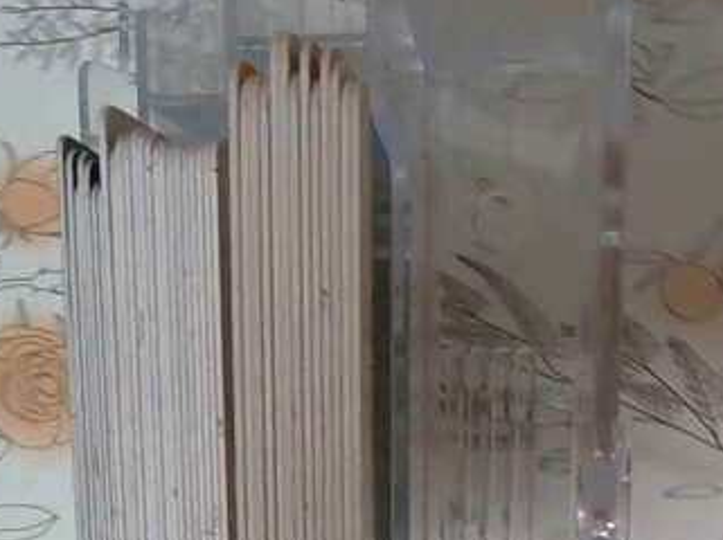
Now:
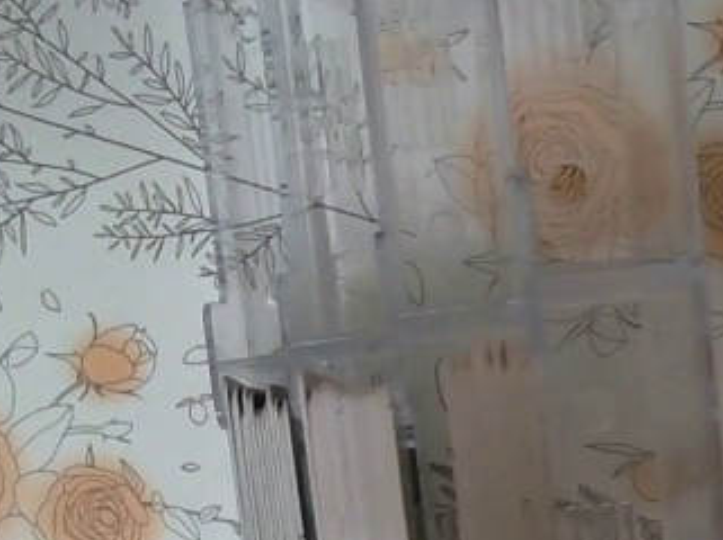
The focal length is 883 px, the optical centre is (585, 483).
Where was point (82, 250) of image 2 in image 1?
out of view
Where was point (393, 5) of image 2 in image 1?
out of view
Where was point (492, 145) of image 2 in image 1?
out of view
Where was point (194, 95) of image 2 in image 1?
out of view
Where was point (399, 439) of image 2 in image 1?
moved
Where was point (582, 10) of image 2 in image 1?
out of view
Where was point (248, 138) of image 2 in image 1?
out of view
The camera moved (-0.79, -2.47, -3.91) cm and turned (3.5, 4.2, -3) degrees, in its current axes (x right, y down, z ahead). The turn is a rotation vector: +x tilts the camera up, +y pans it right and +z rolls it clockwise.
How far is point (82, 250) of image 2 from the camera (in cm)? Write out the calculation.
In image 1: out of view, so can't triangulate
Depth by eye ~ 21.3 cm
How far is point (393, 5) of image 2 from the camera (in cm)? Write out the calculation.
In image 1: out of view, so can't triangulate
Depth by eye ~ 20.5 cm
